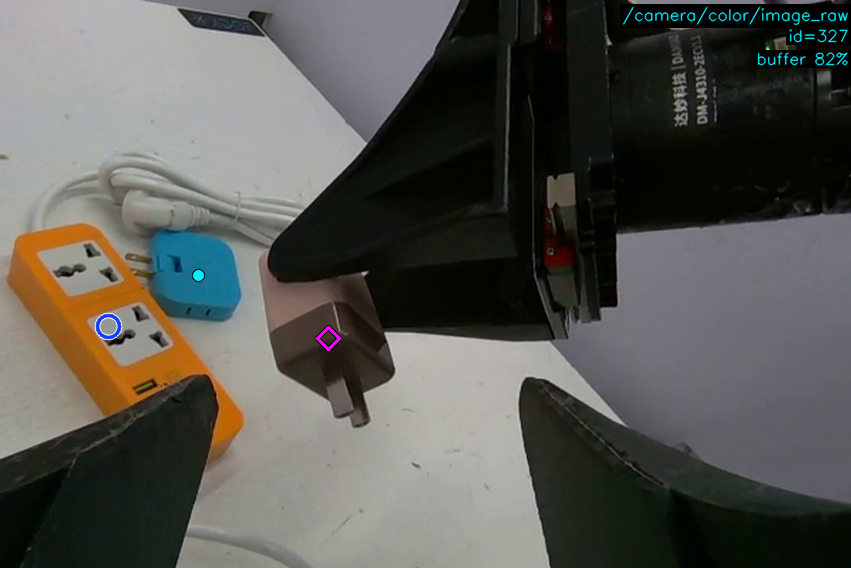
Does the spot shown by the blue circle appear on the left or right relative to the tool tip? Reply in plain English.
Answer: Left, I think.
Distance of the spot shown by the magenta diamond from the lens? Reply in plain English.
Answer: The depth is 16.1 centimetres.
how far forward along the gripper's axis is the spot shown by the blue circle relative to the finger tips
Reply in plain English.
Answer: 10.7 centimetres ahead.
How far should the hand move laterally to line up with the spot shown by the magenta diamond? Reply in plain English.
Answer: I'd say 1.1 centimetres to the left.
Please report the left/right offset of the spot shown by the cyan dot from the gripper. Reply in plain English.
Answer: It comes to 12.1 centimetres to the left.
